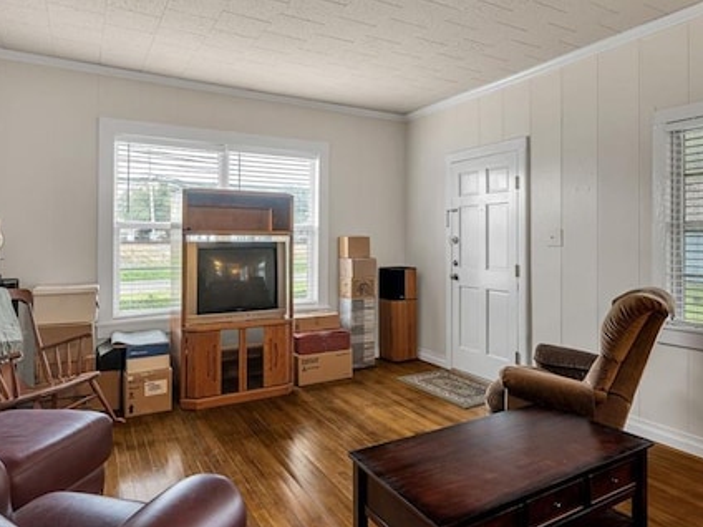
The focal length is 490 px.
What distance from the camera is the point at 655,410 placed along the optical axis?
3.12m

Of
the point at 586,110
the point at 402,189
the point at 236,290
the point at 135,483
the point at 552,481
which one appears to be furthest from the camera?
the point at 402,189

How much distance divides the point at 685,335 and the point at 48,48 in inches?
188

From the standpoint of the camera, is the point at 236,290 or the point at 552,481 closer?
the point at 552,481

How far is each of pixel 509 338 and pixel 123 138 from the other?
12.1ft

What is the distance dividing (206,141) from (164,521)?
12.4 feet

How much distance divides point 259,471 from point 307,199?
2851 mm

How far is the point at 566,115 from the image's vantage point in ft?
11.9

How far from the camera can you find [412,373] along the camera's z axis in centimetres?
480

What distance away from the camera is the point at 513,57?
361 cm

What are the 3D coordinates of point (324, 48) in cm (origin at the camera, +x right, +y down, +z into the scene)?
(-19, -157, 354)

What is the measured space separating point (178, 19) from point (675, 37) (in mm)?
3109

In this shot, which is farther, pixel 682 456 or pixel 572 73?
pixel 572 73

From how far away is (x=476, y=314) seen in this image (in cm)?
458

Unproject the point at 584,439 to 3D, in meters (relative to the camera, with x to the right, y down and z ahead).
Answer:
(0.96, 0.72, 2.00)

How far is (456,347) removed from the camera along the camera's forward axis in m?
4.82

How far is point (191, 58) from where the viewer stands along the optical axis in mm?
3814

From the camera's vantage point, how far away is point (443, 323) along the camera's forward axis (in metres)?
5.00

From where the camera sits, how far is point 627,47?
316 centimetres

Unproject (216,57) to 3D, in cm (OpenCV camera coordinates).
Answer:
(-103, -158, 376)

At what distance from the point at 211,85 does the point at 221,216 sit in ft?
3.98

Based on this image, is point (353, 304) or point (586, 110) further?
point (353, 304)

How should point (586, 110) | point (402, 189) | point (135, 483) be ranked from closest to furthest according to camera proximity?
point (135, 483) → point (586, 110) → point (402, 189)
